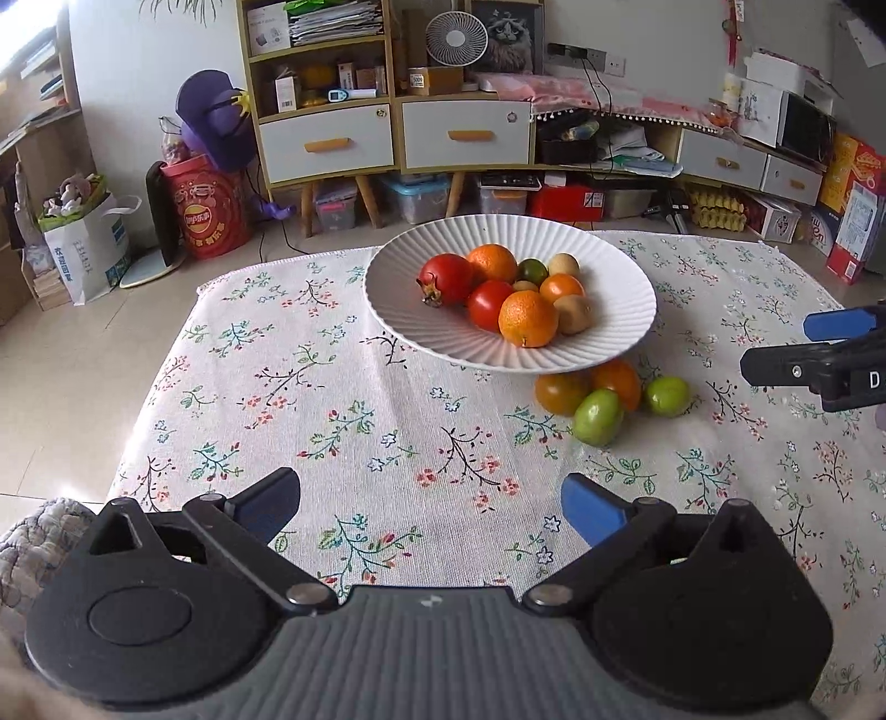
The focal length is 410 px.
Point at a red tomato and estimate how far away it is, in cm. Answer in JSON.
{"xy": [484, 303], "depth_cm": 26.1}
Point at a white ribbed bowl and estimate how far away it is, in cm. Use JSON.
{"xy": [619, 288], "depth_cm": 27.4}
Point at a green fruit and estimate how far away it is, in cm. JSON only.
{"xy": [598, 418], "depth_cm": 20.1}
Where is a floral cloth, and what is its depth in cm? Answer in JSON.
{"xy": [432, 468], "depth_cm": 21.5}
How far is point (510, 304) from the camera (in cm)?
23.5
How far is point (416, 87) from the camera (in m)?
0.88
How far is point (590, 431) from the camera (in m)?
0.20
